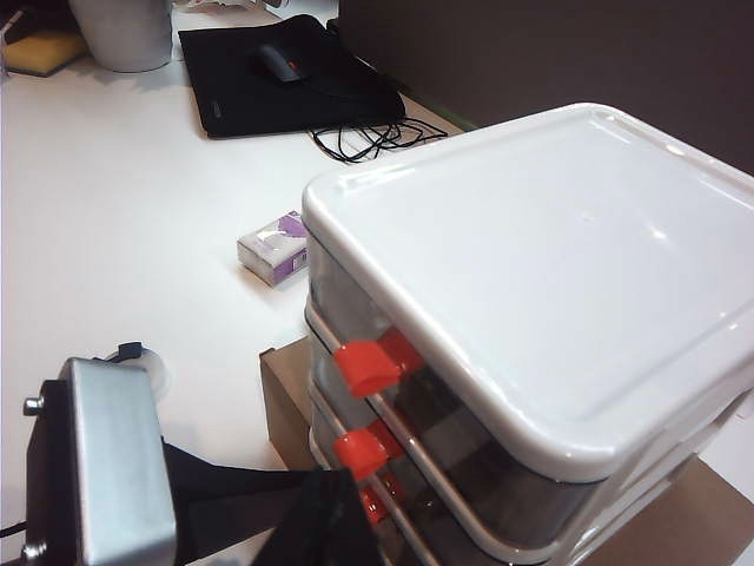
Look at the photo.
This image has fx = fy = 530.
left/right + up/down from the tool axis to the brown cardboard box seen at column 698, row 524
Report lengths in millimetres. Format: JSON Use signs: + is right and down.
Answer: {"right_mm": 164, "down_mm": 163}
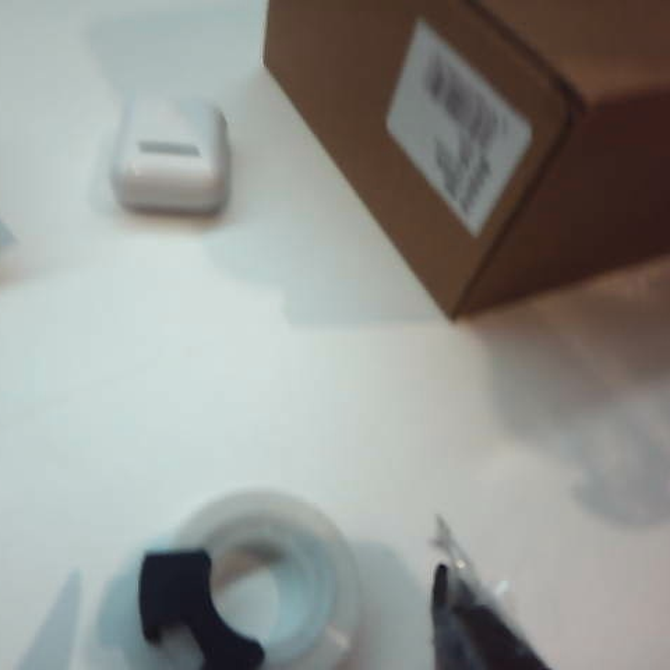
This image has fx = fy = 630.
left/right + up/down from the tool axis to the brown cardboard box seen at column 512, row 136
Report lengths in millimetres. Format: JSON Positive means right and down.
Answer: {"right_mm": 75, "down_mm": -44}
